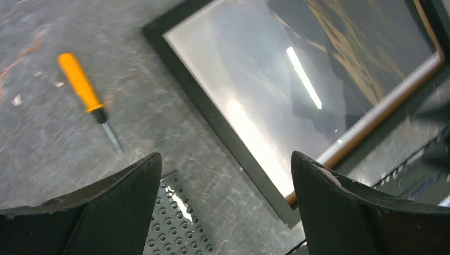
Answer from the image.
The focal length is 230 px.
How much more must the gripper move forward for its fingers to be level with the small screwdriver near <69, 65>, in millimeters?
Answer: 146
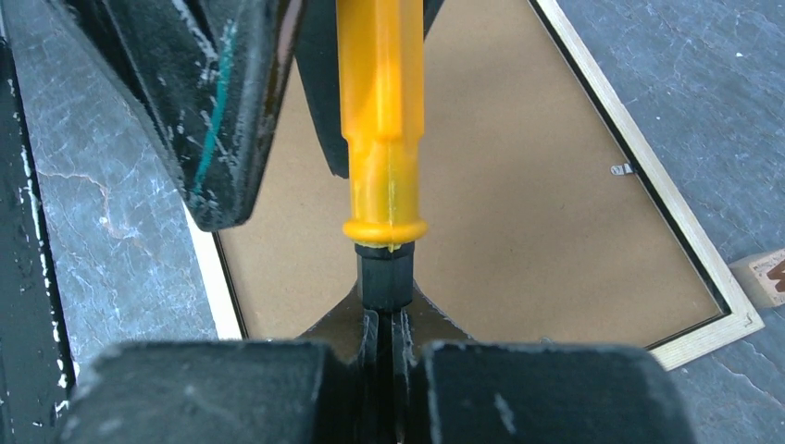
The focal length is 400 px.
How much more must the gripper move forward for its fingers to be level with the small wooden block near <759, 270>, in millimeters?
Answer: 60
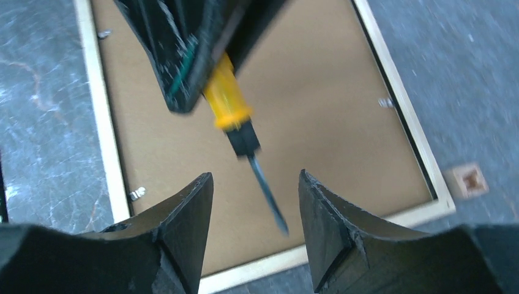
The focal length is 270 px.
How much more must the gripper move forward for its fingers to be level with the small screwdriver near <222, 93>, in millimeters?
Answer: 8
